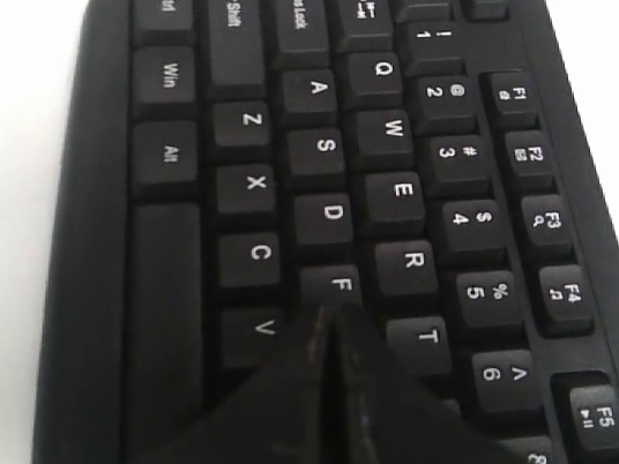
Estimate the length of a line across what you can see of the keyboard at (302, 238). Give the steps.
Physical size ≈ 14.2 cm
Endpoints: (53, 238), (614, 238)
Size in the image = 614 - 53 = 561 px
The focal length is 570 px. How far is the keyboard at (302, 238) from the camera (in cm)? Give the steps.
Distance from the camera = focal length × physical size / size in the image = 570 × 14.2 / 561 = 14.4 cm
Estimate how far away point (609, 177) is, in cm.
17.4
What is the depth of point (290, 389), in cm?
8.0
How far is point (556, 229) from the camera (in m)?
0.14
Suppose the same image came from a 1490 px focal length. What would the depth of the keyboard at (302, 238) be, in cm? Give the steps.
Distance from the camera = focal length × physical size / size in the image = 1490 × 14.2 / 561 = 37.7 cm
